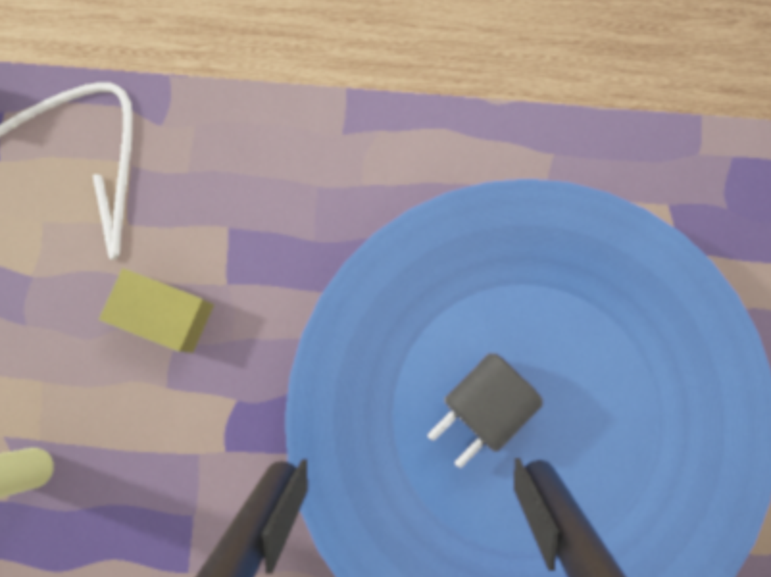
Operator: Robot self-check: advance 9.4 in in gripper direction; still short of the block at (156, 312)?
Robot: Nope.
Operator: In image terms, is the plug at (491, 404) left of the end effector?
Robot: Nope.
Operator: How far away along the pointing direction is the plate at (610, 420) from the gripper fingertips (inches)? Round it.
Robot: 4 in.
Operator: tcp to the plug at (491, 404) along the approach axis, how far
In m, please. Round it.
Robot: 0.09 m.
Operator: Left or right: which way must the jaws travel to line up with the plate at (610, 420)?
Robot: Right.
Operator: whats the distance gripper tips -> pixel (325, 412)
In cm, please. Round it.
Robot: 11 cm.
